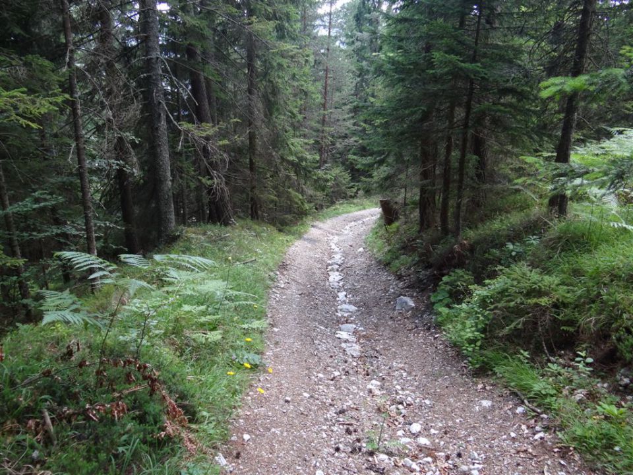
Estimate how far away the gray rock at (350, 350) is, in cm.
704.3
